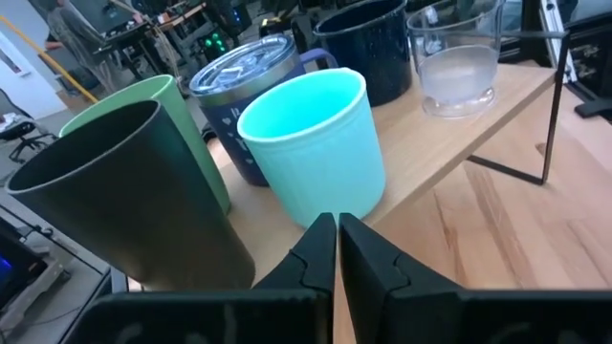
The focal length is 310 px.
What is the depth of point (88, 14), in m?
4.067
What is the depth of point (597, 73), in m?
0.588
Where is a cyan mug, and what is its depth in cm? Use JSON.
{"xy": [316, 143], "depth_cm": 17.2}
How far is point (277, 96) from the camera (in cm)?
23.2
